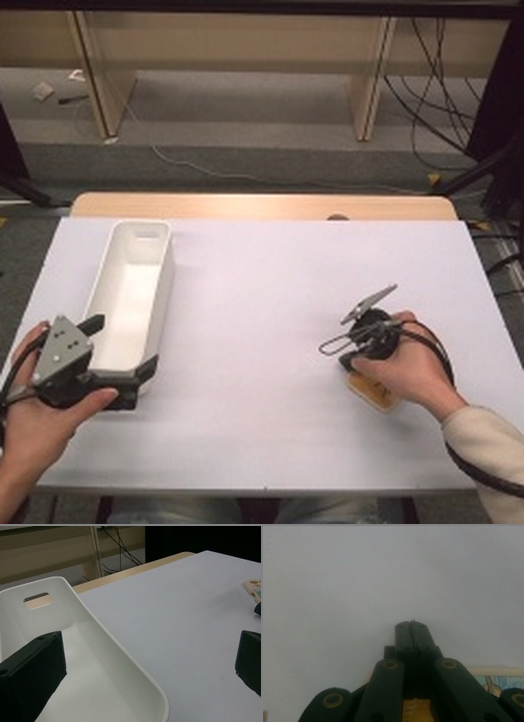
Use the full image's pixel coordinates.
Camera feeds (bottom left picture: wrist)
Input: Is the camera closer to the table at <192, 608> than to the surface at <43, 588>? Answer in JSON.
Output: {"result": false}
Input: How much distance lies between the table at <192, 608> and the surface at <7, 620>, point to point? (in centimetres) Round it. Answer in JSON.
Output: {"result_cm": 32}
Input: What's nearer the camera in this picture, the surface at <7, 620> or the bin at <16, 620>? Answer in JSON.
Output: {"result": "surface at <7, 620>"}
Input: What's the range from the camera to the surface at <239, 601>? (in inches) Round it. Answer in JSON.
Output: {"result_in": 15}
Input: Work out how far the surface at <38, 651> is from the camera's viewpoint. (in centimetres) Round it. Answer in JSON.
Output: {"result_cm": 7}
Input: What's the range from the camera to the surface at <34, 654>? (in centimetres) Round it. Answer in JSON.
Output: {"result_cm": 7}
